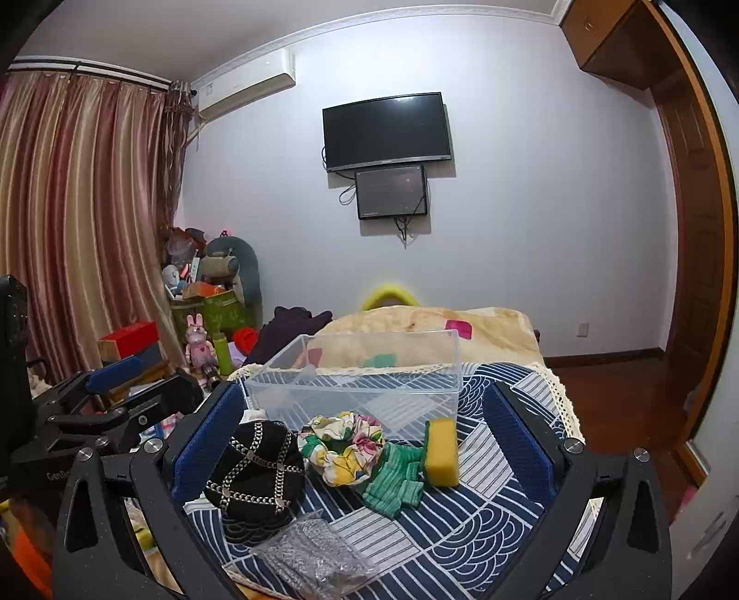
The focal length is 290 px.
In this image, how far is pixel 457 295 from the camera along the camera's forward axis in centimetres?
160.5

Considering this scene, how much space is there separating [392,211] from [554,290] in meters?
1.075

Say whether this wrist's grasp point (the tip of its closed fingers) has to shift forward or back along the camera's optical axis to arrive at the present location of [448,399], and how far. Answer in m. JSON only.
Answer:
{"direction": "forward", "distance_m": 0.132}

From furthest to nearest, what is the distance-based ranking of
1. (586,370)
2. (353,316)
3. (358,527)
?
(586,370) > (353,316) > (358,527)

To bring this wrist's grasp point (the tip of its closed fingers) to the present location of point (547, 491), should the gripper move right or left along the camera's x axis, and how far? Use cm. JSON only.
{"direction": "right", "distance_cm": 5.2}

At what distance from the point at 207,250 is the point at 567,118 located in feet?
8.520

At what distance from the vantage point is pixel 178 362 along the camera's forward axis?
5.318 ft

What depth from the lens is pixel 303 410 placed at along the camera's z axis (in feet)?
1.034

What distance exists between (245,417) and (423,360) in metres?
0.275

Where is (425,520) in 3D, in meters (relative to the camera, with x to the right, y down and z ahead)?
(0.054, 0.180, 0.187)

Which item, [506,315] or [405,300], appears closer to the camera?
[506,315]

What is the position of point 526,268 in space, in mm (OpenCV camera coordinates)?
(956, -220, 1451)

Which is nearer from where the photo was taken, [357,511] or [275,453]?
[357,511]

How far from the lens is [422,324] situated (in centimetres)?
87.6

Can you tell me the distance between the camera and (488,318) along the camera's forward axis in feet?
2.841

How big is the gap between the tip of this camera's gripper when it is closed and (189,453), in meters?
0.082

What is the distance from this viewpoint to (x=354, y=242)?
1.682m

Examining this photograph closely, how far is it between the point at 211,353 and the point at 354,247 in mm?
1010

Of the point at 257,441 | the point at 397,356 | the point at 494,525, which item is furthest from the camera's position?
the point at 397,356

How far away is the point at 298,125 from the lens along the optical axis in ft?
5.119

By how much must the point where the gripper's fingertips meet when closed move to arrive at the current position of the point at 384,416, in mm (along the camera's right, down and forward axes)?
(24, 80, 158)

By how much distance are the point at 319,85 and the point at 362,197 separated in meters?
0.885

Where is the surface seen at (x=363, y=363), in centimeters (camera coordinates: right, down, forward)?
(0.3, 9.2, 45.9)

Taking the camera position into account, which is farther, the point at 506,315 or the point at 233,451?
the point at 506,315

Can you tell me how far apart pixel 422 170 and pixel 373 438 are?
58.37 inches

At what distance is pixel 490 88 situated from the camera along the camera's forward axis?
1.202 m

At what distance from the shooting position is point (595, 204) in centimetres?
121.0
